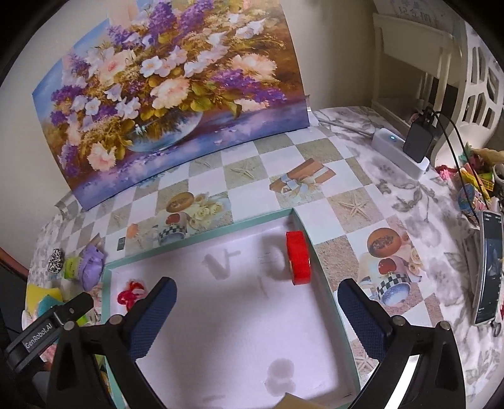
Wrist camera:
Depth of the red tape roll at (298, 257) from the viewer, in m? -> 0.166
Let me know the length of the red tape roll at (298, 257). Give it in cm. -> 5.1
